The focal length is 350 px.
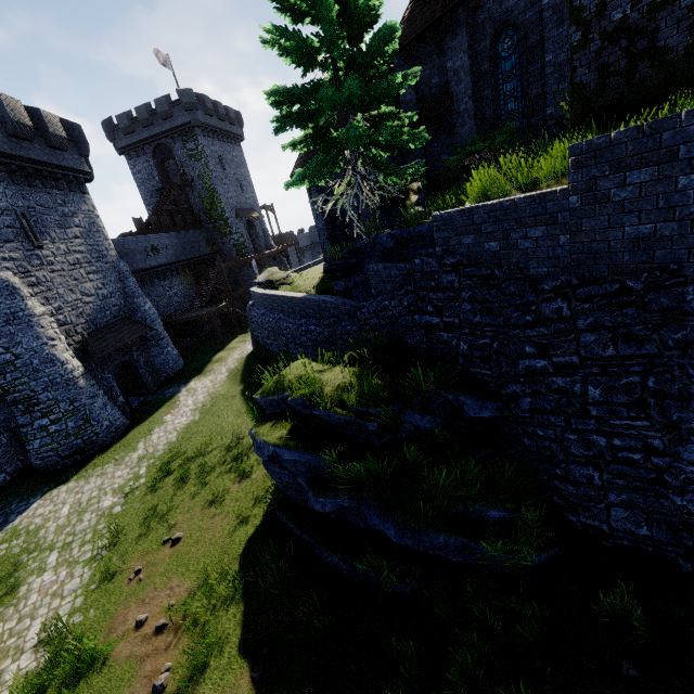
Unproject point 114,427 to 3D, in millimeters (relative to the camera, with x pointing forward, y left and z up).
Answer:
(18359, 12307, -4274)

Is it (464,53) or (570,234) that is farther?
(464,53)

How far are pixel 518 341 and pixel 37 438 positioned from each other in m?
20.9

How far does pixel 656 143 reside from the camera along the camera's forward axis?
454cm

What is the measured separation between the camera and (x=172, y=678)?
23.0ft

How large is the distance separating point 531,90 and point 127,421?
24.3 metres

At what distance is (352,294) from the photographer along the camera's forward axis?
41.7ft

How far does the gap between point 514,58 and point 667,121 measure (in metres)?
10.8

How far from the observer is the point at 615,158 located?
4941mm

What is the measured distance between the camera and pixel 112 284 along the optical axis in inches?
890

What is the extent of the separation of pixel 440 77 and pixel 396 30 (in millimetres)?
7004

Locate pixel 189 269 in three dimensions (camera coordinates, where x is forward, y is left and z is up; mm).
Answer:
(35000, 15914, 7820)

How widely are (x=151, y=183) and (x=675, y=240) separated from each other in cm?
4740

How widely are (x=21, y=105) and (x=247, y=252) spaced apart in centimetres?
2580

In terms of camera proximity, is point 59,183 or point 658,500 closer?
point 658,500

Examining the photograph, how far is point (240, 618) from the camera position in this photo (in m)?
7.82

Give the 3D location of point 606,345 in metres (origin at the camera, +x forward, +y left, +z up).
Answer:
(5.78, -4.33, 0.03)

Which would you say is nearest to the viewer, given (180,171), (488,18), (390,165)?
(390,165)

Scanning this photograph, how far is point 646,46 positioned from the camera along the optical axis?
741 cm

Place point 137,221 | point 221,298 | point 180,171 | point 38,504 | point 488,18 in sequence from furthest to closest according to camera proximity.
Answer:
point 180,171 → point 221,298 → point 137,221 → point 38,504 → point 488,18

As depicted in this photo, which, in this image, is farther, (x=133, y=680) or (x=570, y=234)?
(x=133, y=680)

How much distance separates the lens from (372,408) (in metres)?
8.07

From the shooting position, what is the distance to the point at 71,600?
9.38 metres
